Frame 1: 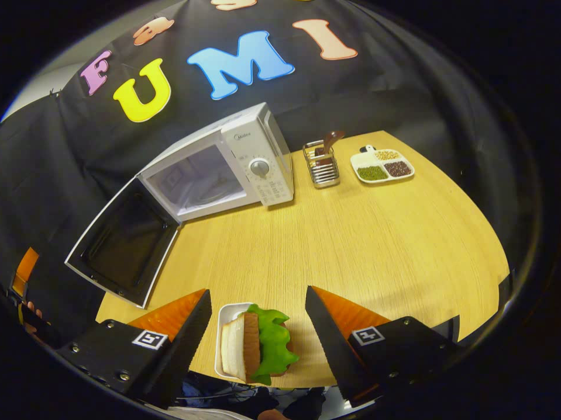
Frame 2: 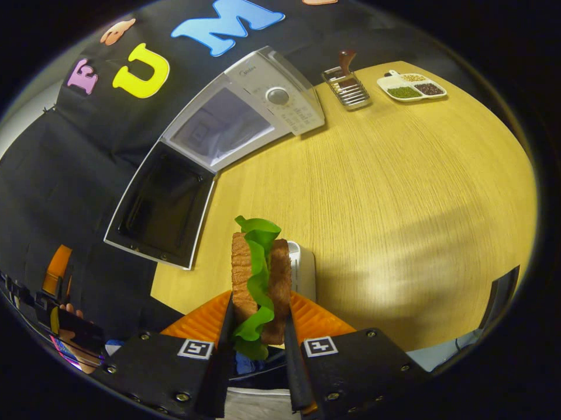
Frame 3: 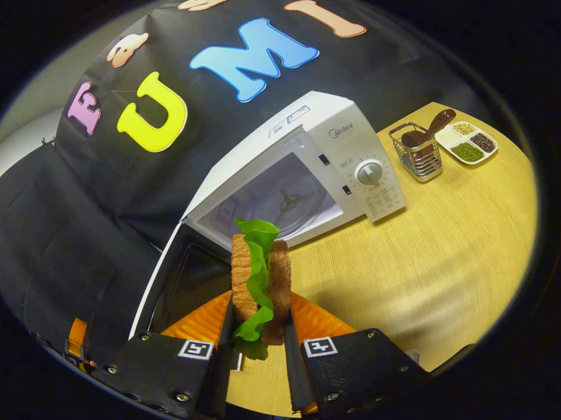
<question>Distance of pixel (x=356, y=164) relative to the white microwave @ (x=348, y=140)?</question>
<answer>I'd say 4.3 centimeters.</answer>
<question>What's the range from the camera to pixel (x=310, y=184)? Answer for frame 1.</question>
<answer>Around 49.9 centimeters.</answer>
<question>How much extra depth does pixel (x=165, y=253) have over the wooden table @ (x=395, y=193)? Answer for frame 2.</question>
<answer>The gap is 13.4 centimeters.</answer>
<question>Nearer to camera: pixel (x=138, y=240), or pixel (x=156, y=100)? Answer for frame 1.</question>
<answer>Pixel (x=138, y=240) is closer to the camera.</answer>
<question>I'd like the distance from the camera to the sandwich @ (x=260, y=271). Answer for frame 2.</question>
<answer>Around 10.6 centimeters.</answer>
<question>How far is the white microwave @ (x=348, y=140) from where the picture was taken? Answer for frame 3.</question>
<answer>I'd estimate 22.2 centimeters.</answer>
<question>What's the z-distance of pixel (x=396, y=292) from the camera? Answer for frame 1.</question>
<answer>Around 21.5 centimeters.</answer>
